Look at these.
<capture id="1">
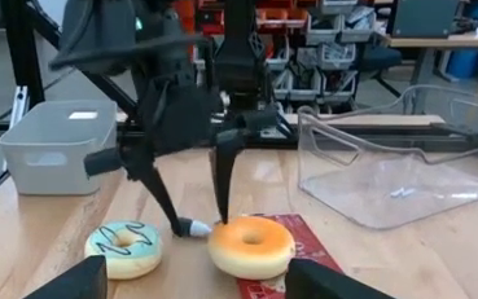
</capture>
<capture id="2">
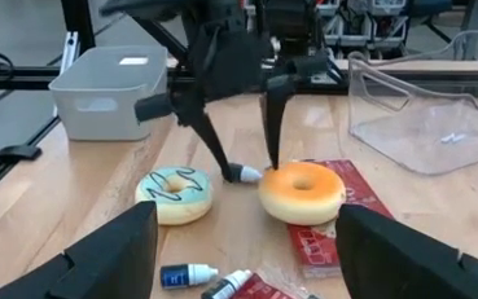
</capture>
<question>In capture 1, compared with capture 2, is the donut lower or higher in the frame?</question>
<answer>Lower.</answer>
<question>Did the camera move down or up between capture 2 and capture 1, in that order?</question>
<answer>Up.</answer>
